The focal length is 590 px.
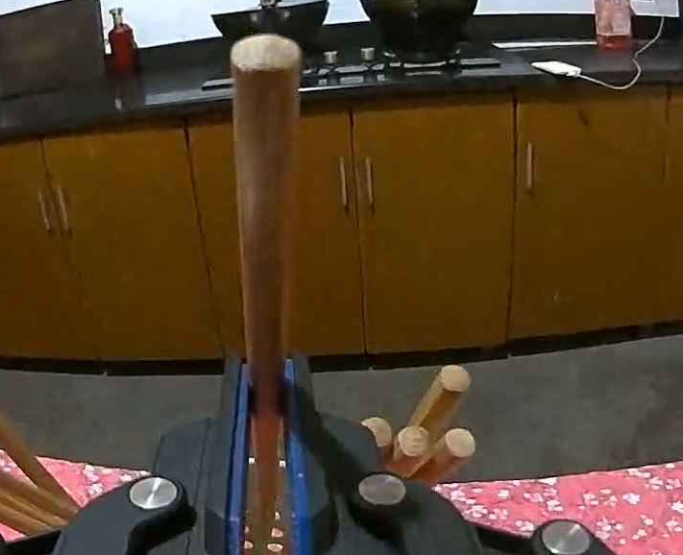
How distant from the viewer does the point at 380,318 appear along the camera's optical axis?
4.927 ft

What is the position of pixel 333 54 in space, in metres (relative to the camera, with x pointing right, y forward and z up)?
(-0.011, 1.420, 0.559)

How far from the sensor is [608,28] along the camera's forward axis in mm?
1572

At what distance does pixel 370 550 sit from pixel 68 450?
4.800 ft

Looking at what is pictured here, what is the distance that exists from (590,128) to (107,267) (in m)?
1.233

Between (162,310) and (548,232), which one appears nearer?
(548,232)

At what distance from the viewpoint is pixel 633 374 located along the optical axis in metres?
1.439

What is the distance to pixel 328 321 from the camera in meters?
1.507

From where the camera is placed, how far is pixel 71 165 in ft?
4.275

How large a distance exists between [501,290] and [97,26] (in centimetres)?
144.0

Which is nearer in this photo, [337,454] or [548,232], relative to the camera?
[337,454]

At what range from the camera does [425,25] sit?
4.518ft

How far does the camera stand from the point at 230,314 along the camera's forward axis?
4.916 feet

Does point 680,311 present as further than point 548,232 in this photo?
Yes

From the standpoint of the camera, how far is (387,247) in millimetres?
1405

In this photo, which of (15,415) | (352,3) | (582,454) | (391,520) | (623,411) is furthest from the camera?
(352,3)

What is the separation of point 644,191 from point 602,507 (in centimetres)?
116.4

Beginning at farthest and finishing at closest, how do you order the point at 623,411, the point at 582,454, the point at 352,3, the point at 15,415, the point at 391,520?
the point at 352,3, the point at 15,415, the point at 623,411, the point at 582,454, the point at 391,520

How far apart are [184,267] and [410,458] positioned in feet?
4.507

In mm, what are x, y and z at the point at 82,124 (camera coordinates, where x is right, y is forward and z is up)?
(-603, 1260, 355)

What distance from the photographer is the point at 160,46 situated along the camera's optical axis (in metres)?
1.697

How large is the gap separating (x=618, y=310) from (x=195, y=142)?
117.4 cm

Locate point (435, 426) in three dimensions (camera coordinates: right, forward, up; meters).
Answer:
(0.021, 0.129, -0.033)
